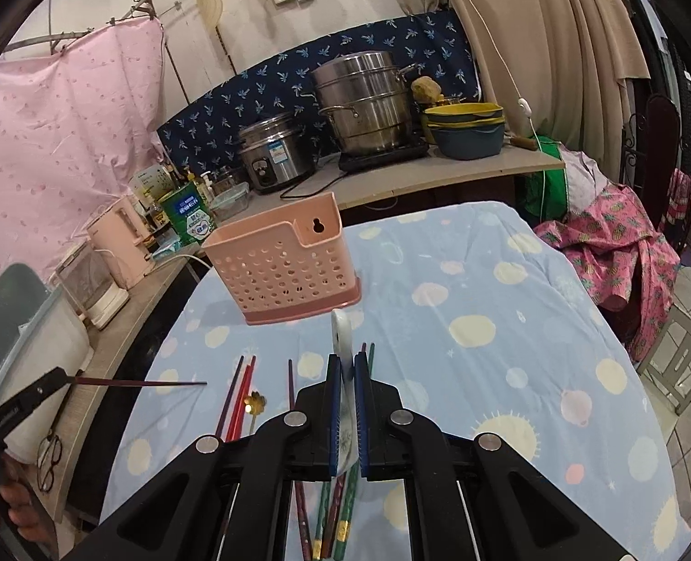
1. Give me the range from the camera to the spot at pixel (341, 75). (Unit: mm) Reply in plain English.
Relative to the camera, the spot at pixel (341, 75) sits at a depth of 646 millimeters.
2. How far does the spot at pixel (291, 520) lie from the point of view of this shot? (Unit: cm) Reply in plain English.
Along the camera's viewing axis, the spot at pixel (291, 520) is 18.3 centimeters out.
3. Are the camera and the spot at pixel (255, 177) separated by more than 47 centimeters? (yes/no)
yes
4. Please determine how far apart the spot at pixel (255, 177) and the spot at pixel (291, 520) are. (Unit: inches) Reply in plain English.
Measured in 3D, the distance from the spot at pixel (255, 177) to the spot at pixel (291, 520) is 38.5 inches.
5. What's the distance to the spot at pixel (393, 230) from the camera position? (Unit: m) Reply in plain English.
From the viewpoint of this photo, the spot at pixel (393, 230) is 0.524 meters away.
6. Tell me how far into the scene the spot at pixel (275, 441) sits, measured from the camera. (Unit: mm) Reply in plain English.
From where the picture was taken, the spot at pixel (275, 441) is about 63 millimeters away.
